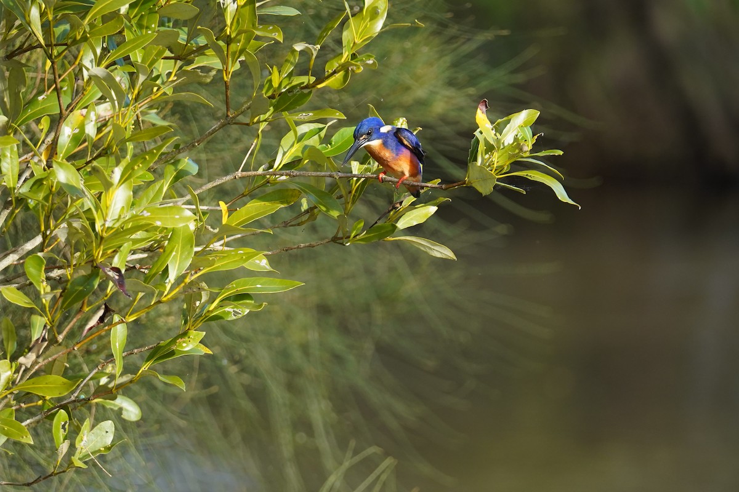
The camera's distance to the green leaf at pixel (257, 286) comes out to 1.3m.
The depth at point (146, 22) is 1.3m.
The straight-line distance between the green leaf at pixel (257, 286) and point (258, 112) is 0.2m.
